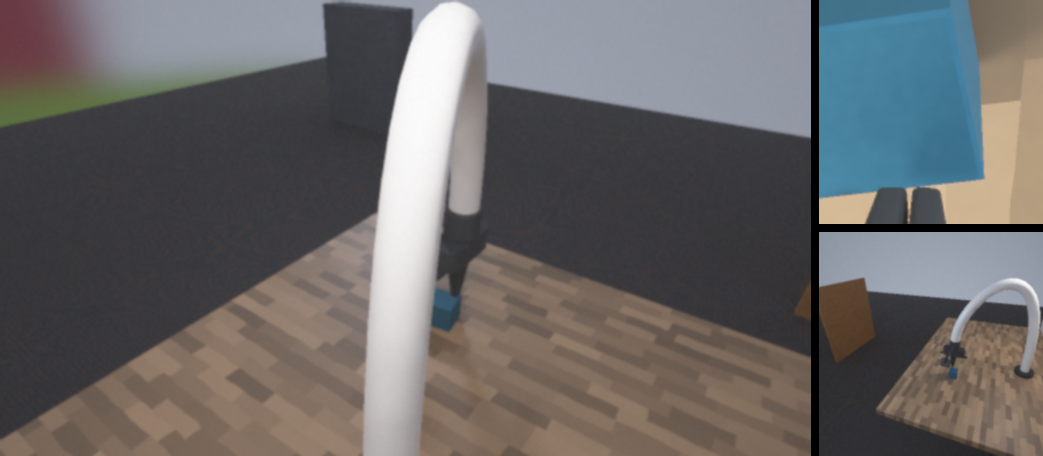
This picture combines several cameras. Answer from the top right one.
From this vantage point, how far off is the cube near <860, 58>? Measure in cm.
It's roughly 10.4 centimeters from the lens.
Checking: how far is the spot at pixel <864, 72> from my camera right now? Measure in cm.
That's 10.6 centimeters.
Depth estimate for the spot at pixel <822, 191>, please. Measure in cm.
About 12.7 centimeters from the camera.
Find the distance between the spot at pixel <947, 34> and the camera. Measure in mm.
That's 100 millimeters.
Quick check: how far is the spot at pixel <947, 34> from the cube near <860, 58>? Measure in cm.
Close to 1.6 centimeters.
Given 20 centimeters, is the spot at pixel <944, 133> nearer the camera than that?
Yes.
